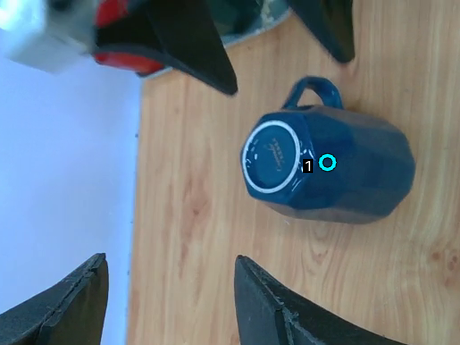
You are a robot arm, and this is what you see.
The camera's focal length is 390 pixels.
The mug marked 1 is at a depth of 23.0 centimeters.
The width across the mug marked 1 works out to 8.7 centimeters.
